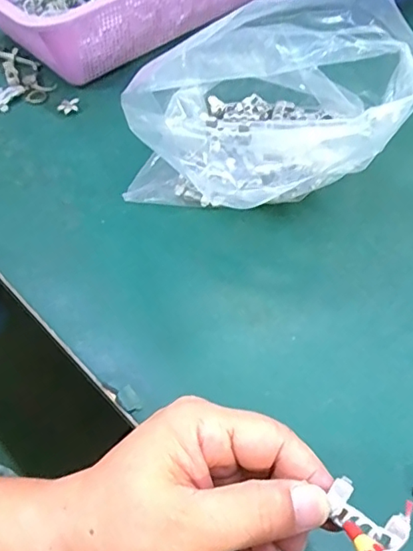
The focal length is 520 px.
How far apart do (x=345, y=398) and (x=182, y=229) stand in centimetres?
17.3

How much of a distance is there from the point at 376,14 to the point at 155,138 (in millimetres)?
158

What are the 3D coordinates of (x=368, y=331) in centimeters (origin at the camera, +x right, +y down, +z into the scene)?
(10.1, 3.5, 32.5)

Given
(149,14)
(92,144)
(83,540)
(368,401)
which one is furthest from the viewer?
(149,14)

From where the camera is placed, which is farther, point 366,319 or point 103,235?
point 103,235

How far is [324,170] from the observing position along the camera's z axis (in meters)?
0.348

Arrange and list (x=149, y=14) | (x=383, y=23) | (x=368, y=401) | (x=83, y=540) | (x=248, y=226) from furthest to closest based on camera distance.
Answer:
(x=149, y=14) > (x=248, y=226) > (x=383, y=23) > (x=368, y=401) > (x=83, y=540)

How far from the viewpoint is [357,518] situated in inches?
7.44

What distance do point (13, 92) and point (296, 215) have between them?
0.313 metres

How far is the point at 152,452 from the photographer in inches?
7.71

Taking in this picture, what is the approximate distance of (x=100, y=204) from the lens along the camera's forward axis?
1.362ft

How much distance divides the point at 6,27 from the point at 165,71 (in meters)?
0.308

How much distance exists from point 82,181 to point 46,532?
29.8 centimetres

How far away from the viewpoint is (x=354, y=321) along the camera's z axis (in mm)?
331

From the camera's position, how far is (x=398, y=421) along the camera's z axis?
28.7 cm

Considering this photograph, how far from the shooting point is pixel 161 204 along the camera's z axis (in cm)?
41.0

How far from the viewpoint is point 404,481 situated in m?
0.267

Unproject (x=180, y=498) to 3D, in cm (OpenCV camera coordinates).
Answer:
(-0.9, 8.0, 18.6)

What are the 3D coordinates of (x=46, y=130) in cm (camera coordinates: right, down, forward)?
(-14.4, -13.1, 47.5)

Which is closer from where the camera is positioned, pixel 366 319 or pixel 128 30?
pixel 366 319

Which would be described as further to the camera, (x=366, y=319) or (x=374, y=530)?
(x=366, y=319)

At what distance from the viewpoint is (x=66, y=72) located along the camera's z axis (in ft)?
1.644

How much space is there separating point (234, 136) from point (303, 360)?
14.8cm
